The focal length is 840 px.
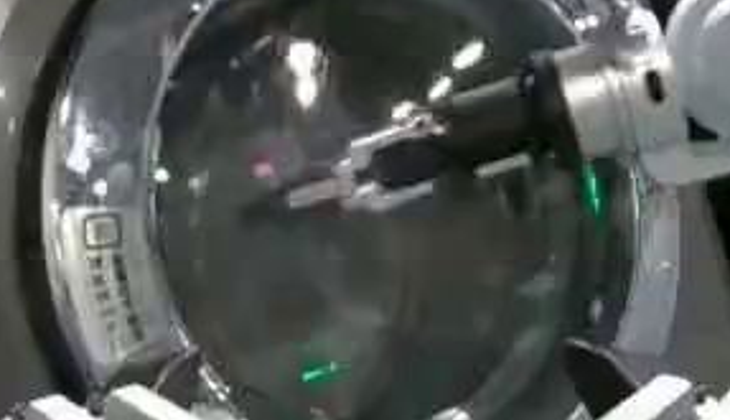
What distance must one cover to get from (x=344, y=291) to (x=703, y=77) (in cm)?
36.1

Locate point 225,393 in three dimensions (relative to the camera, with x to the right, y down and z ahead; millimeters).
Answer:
(-103, 134, 622)

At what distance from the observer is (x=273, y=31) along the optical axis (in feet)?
2.249

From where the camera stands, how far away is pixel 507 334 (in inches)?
28.67

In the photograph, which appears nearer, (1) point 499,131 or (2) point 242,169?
(1) point 499,131

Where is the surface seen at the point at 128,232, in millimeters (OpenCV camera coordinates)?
(-156, 15, 551)

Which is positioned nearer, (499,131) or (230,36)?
(499,131)

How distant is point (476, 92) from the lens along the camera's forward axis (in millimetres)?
469

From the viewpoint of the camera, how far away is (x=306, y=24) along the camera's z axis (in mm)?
703

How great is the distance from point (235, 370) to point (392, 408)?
0.440 feet

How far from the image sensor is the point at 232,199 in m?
0.673

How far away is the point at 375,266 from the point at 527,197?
15.5 cm

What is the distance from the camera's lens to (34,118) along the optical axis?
0.585m

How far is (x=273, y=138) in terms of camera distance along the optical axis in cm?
69.4

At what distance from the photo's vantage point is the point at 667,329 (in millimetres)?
734

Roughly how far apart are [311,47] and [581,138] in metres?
0.327

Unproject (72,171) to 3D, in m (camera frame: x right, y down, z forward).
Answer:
(-0.191, -0.025, 0.545)

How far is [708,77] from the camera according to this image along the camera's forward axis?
42.5cm

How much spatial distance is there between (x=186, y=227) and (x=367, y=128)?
0.599 feet

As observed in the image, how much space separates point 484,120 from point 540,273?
0.312m
